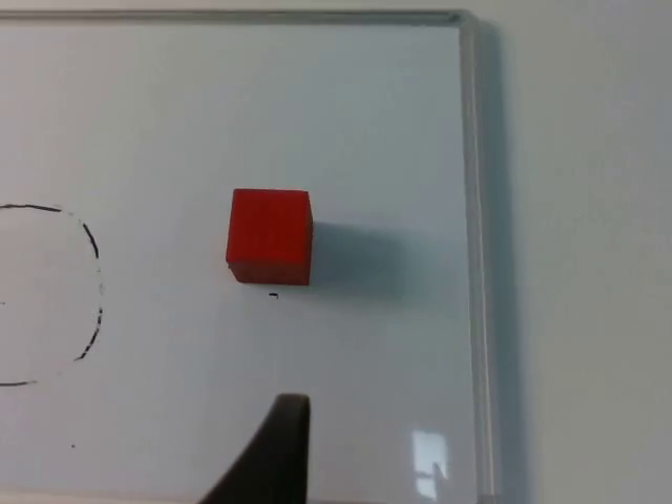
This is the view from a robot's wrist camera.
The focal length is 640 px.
how far away is the point at column 613, row 263 from the camera in this shot
Answer:
44.0 cm.
Judging from the image, how far is the point at column 477, row 286 from the point at column 613, row 263?
Answer:
9.5 cm.
How far away from the viewer does the point at column 495, row 64 sit?
Answer:
50.4 cm.
